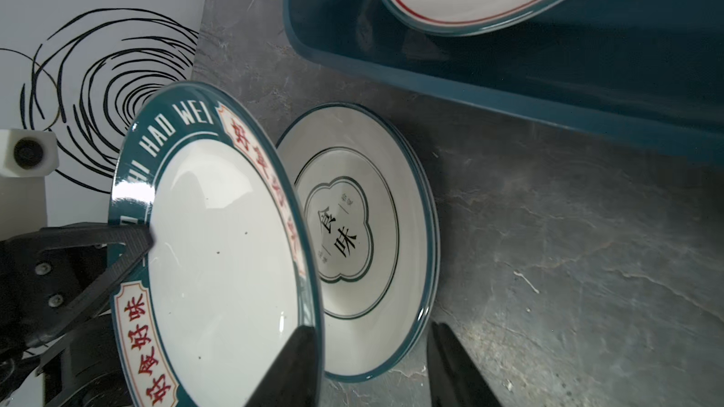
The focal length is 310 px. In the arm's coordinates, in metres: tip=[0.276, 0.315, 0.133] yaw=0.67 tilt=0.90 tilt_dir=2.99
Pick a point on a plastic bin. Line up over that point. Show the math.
Plastic bin: pixel (558, 81)
Going straight down, the gripper lands at: (495, 275)
Offset right in the image ≈ 0.043 m
Offset up in the image ≈ 0.101 m
Image right, in the arm's axes = (cos(yaw), sin(yaw)) = (cos(0.67), sin(0.67)) = (0.784, 0.621)
Image up, in the arm's axes = (-sin(yaw), cos(yaw)) = (-0.621, 0.784)
Move = offset right · image right + offset up · image up = 0.043 · (0.784, 0.621) + 0.101 · (-0.621, 0.784) = (-0.029, 0.106) m
Goal = tip + move = (0.276, 0.315) + (-0.029, 0.106) = (0.247, 0.421) m
Distance to move = √((-0.029)² + 0.106²) = 0.110 m
Lined up already (within 0.02 m)? 0.110 ≥ 0.02, so no
